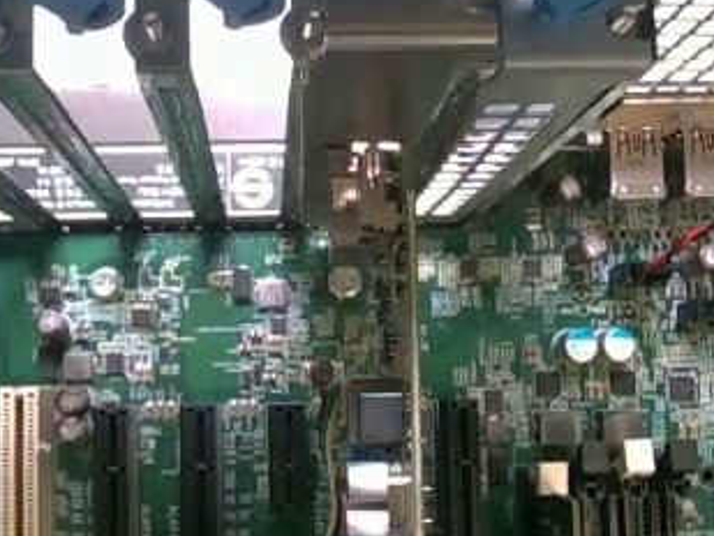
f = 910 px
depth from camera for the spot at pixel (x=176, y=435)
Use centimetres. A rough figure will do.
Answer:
22
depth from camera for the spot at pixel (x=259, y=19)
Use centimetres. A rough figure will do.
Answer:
11
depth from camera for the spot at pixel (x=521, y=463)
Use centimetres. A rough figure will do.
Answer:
22
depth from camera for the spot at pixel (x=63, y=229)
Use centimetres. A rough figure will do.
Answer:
22
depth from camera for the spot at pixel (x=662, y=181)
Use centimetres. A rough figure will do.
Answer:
22
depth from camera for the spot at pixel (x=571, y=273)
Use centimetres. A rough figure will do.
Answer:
23
